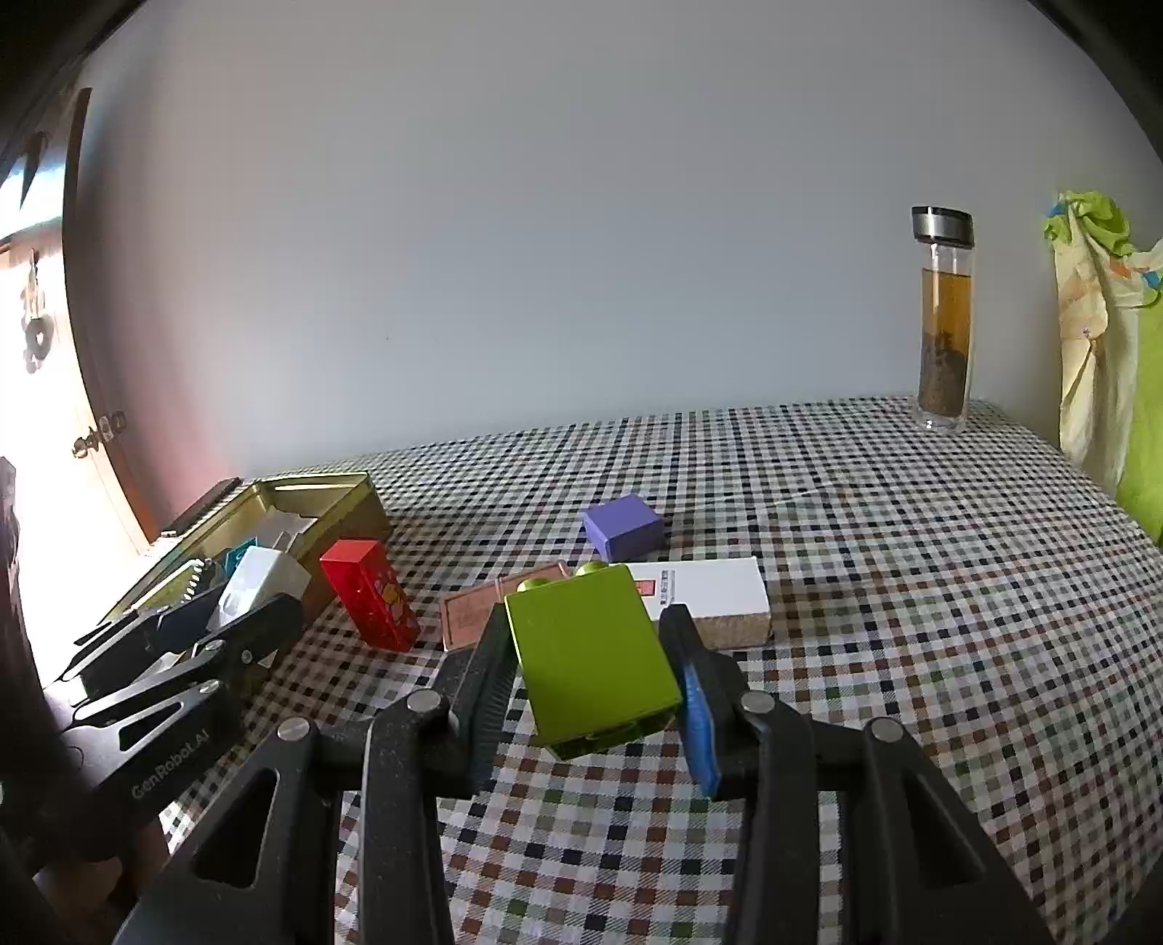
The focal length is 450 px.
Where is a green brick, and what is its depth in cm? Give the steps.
Position in the image: (593, 648)
Endpoints: (523, 678), (661, 644)
Size in the image = √((661 − 523)² + (678 − 644)²) = 142 px
True size ≈ 3.0 cm
Depth = focal length × true size / size in the image = 450 × 3.0 / 142 = 9.5 cm
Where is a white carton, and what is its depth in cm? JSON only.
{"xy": [709, 600], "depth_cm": 18.2}
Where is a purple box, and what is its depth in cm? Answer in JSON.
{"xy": [624, 528], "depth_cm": 25.4}
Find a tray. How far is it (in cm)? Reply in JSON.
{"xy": [364, 509], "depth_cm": 30.2}
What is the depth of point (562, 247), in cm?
38.6
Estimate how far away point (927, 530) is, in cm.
22.0
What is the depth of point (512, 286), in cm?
41.2
